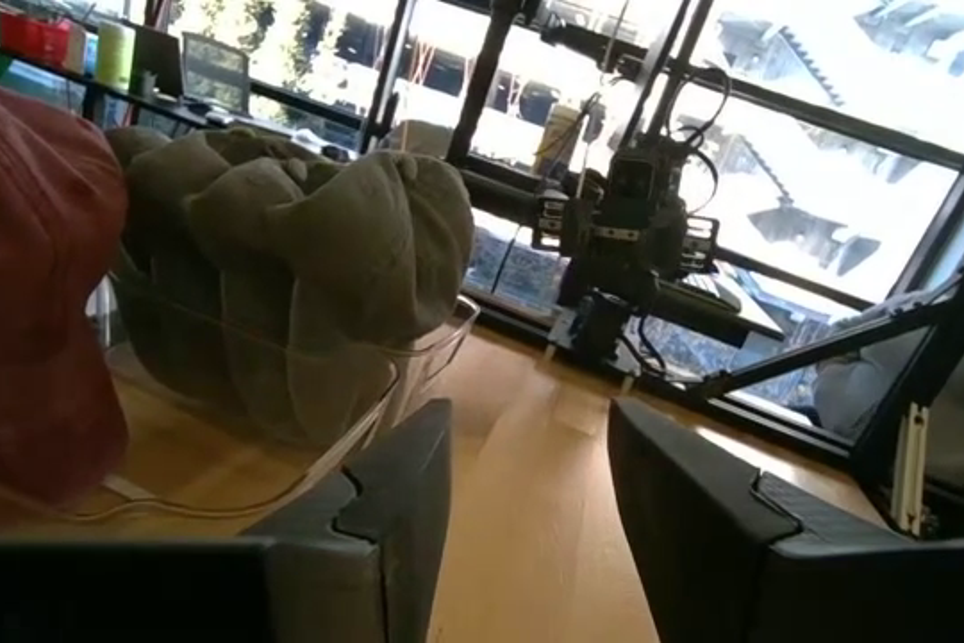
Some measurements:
<question>What's the along-axis gap between the gripper tips and the hat at (15, 181)? In cm, please.</question>
<answer>16.6 cm along the approach axis.</answer>
<question>how much to move the arm left or right and up or down so it lines up with the hat at (15, 181)
In cm, please.</question>
<answer>Correction is 22.1 cm left and 3.0 cm up.</answer>
